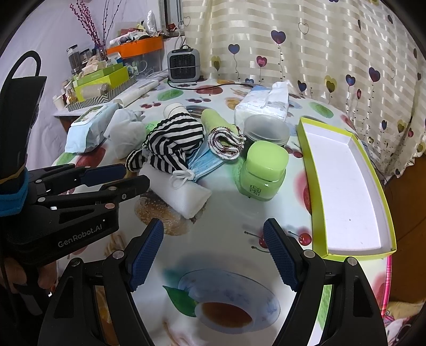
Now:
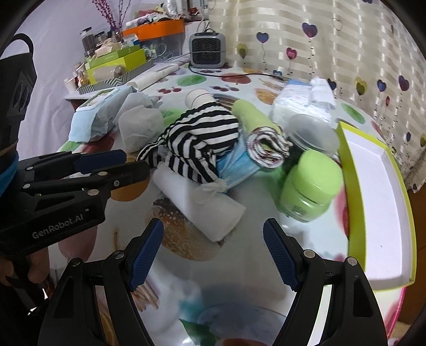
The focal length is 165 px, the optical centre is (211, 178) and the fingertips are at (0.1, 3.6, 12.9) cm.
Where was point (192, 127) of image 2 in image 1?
[165, 132]
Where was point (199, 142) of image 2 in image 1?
[171, 143]
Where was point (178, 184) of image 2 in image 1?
[158, 178]
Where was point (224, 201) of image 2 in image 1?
[194, 187]
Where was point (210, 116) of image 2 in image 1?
[178, 123]
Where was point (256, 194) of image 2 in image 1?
[221, 181]
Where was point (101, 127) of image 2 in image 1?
[94, 140]
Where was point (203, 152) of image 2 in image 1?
[175, 150]
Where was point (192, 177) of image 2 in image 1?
[168, 170]
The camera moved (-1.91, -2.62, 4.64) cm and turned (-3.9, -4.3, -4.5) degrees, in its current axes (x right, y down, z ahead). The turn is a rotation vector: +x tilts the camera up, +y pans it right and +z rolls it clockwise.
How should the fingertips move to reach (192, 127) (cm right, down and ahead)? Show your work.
Same point in image 1: (165, 132)
Lens distortion: too large to triangulate
Estimated depth ≈ 13.3 cm
Right of the camera ≈ -1.6 cm
Down from the camera ≈ -4.3 cm
From the fingertips = (right, down, depth) − fingertips = (-1.6, -4.3, 13.3) − (0.1, 3.6, 12.9) = (-1.7, -7.9, 0.4) cm
Is that point where the fingertips would close? no
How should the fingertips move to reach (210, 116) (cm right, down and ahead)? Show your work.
Same point in image 1: (178, 123)
Lens distortion: too large to triangulate
Estimated depth ≈ 14.3 cm
Right of the camera ≈ -0.1 cm
Down from the camera ≈ -5.7 cm
From the fingertips = (right, down, depth) − fingertips = (-0.1, -5.7, 14.3) − (0.1, 3.6, 12.9) = (-0.2, -9.3, 1.4) cm
Is that point where the fingertips would close? no
